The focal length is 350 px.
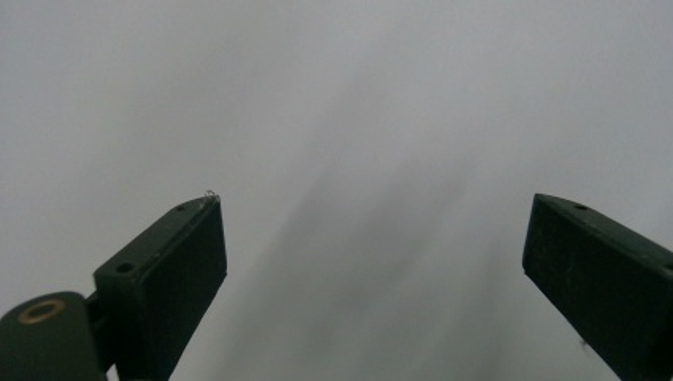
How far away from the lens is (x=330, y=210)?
5.43 inches

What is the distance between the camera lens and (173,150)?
14.9 cm

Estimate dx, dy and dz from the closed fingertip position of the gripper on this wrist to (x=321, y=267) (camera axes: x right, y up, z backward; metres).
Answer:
(-0.016, -0.023, -0.023)

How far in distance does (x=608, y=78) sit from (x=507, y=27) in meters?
0.043

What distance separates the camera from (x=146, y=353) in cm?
6.3

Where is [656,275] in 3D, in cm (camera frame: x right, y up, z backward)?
(5.6, -1.5, -6.0)

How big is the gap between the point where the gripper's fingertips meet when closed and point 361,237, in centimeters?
2.5

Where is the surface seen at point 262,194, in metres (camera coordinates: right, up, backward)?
(-0.031, -0.002, -0.142)

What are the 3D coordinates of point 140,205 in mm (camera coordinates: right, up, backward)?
(-85, -6, -149)

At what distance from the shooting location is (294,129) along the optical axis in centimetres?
14.3

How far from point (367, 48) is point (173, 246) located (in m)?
0.111

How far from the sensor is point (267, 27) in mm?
149

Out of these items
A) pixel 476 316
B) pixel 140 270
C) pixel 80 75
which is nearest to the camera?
pixel 140 270

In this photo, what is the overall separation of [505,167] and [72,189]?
0.185 meters

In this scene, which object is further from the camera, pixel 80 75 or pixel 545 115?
pixel 80 75

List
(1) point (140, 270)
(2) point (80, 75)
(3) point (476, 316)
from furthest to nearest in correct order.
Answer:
1. (2) point (80, 75)
2. (3) point (476, 316)
3. (1) point (140, 270)

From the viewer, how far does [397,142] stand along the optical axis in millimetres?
138

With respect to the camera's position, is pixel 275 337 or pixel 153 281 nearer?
pixel 153 281

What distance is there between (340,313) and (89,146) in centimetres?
13.3

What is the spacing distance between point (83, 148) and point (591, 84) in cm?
21.6

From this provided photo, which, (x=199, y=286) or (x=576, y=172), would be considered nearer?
(x=199, y=286)

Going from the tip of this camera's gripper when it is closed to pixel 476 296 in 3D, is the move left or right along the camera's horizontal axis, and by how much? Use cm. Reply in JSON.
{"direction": "right", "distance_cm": 4.3}

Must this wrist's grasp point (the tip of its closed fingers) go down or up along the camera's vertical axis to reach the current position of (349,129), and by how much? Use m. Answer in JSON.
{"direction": "up", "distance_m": 0.032}

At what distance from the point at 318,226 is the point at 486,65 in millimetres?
93

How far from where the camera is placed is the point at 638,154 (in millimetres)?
129

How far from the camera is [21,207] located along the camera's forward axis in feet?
0.509

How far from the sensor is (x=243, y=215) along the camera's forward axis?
0.143 meters
